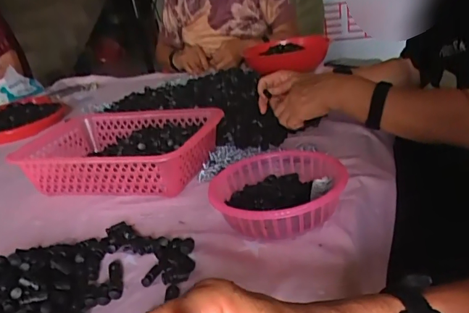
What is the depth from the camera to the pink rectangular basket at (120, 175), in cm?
74.6
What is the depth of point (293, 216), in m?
0.566
